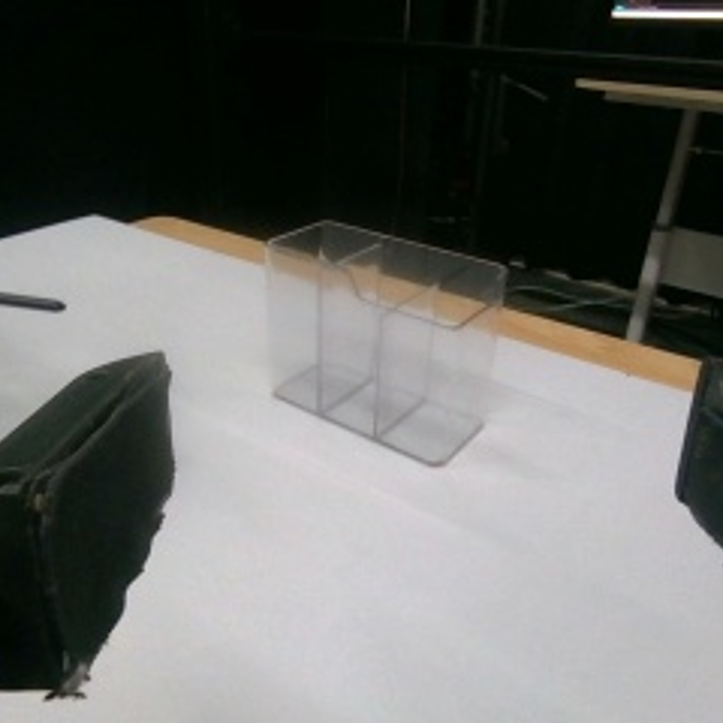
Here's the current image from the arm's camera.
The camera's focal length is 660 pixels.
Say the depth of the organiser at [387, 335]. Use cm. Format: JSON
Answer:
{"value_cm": 34.1}
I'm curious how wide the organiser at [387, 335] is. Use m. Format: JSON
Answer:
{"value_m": 0.132}
